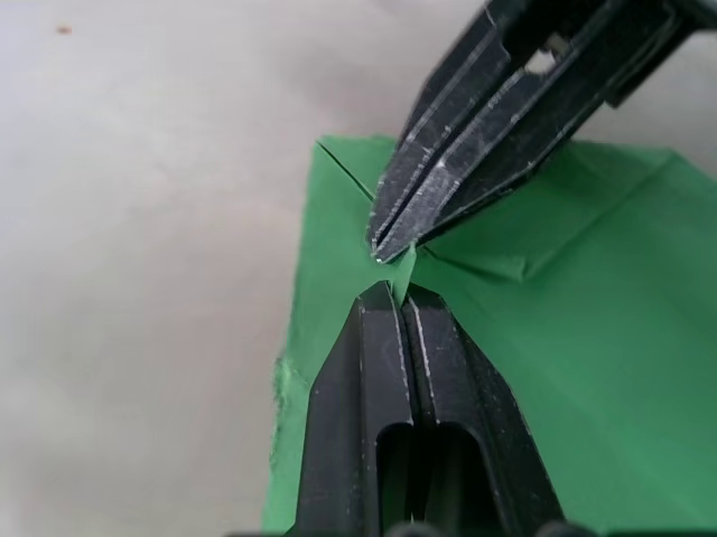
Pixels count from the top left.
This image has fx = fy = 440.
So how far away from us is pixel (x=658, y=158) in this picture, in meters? 0.133 m or so.
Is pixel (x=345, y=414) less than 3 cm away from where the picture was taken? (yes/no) no
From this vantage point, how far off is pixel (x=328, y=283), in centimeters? Estimated at 10.8 cm.
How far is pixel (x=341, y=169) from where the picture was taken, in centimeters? Roughly 12.9 cm.
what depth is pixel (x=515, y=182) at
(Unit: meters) Somewhere near 0.095 m.
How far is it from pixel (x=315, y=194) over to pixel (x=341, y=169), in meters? Straight line: 0.011 m.
